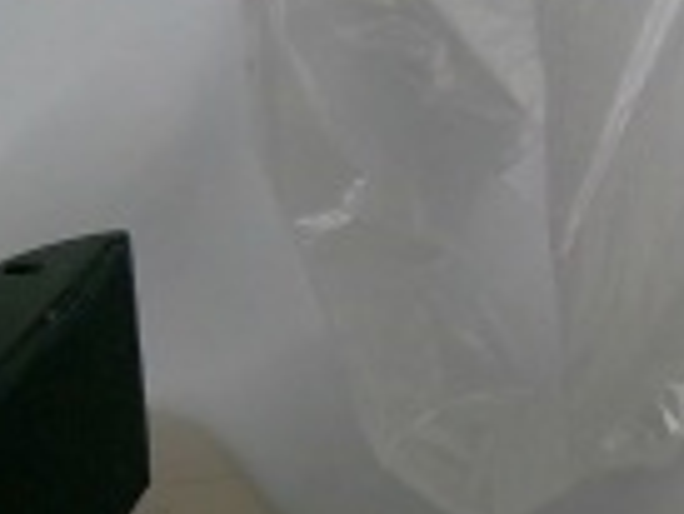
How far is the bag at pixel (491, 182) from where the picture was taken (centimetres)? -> ~19.9cm
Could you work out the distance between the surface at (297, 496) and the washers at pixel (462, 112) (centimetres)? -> not in frame
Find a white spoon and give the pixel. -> not found
